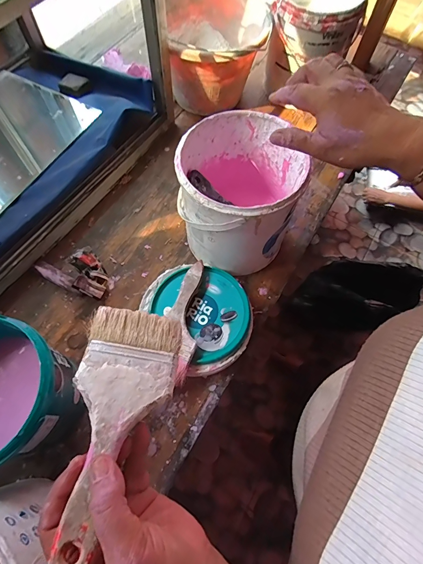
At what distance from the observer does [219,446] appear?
1.04 meters

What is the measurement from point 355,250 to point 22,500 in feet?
4.42

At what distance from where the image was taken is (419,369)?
227 millimetres

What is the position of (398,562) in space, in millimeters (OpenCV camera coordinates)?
(106, 159, 181)

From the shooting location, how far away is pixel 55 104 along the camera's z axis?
688 mm

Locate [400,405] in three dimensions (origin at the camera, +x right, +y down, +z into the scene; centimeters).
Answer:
(13.4, 8.8, 22.7)

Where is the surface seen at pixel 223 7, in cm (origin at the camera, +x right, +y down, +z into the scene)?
(2.6, -57.5, 66.9)

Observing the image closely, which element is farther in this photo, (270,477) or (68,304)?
(270,477)

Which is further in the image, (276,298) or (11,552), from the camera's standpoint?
(276,298)

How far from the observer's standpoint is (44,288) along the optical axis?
550 mm

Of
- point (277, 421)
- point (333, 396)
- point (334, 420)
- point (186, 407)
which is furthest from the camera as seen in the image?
point (277, 421)

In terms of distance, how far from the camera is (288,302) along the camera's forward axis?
1205 millimetres

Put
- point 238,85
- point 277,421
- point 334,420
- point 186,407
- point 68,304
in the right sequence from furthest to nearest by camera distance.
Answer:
point 277,421, point 238,85, point 68,304, point 186,407, point 334,420

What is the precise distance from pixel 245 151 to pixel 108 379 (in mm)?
425

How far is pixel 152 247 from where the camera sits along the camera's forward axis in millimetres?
587

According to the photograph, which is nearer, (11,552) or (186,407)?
(11,552)

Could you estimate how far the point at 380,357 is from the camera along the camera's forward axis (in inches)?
10.00

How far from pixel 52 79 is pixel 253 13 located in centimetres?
45.2

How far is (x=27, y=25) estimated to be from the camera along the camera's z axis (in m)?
0.68

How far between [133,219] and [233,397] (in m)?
0.73

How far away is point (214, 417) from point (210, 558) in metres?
0.88

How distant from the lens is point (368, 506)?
20.6 centimetres

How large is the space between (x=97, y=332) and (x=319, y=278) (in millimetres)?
1066
